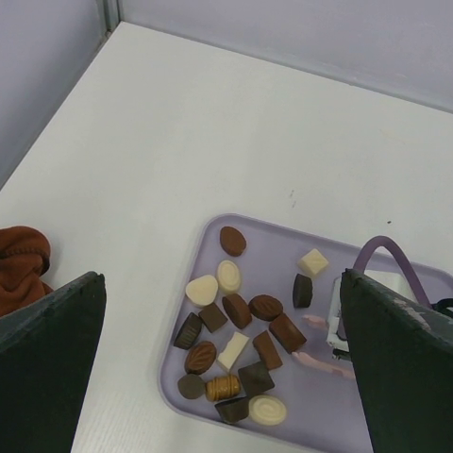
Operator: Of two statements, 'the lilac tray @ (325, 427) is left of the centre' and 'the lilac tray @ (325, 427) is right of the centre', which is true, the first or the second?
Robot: the second
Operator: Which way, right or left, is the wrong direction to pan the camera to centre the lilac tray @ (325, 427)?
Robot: left
